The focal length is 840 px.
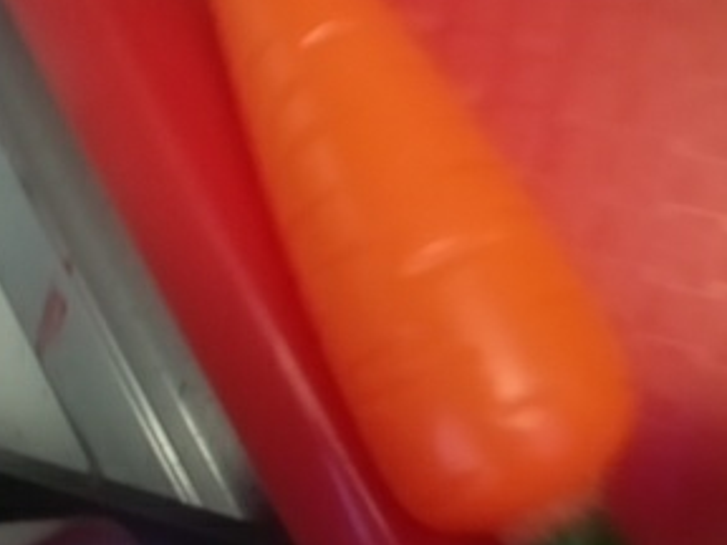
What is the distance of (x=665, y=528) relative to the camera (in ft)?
0.295

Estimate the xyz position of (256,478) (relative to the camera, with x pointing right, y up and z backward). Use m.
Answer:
(-0.012, -0.024, -0.098)

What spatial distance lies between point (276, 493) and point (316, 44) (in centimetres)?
4.9

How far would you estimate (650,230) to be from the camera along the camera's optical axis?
0.093m

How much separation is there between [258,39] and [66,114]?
3.0cm

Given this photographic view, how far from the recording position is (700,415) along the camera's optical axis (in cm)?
9.0

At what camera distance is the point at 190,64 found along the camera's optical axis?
0.104m

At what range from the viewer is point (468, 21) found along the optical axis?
3.94 inches

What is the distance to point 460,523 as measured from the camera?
3.22 inches

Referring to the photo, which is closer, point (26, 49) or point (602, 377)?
point (602, 377)

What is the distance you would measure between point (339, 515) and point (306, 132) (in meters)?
0.041

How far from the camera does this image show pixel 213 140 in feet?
0.330

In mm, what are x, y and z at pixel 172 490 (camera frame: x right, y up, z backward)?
(-23, -26, -102)

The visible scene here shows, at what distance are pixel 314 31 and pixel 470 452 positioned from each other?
47 millimetres

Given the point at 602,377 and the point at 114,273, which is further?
the point at 114,273

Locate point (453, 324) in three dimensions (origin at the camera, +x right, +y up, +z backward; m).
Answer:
(0.008, -0.005, -0.079)

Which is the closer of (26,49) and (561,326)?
(561,326)

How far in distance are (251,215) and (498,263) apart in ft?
0.104

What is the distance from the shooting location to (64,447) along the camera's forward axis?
0.359 feet

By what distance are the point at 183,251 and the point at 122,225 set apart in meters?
0.012

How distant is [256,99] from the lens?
9.2 centimetres
